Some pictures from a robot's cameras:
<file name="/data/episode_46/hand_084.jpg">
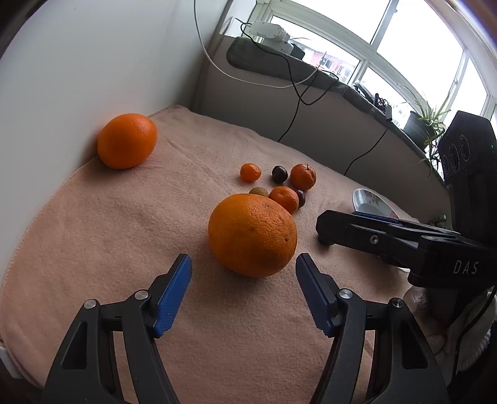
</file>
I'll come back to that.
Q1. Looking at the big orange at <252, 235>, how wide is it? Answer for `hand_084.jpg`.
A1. 7.0 centimetres.

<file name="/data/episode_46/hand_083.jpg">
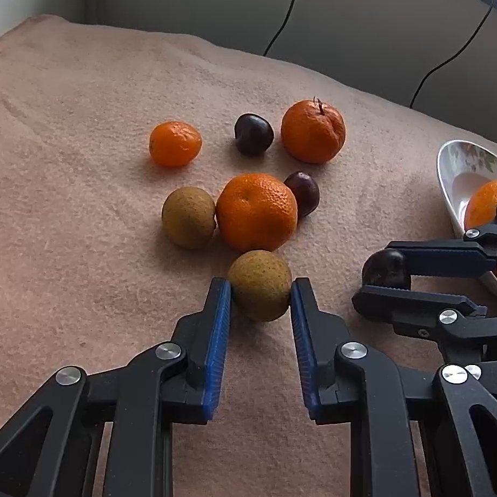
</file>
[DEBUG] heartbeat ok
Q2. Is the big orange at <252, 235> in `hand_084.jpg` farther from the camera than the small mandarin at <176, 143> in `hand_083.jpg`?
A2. Nope.

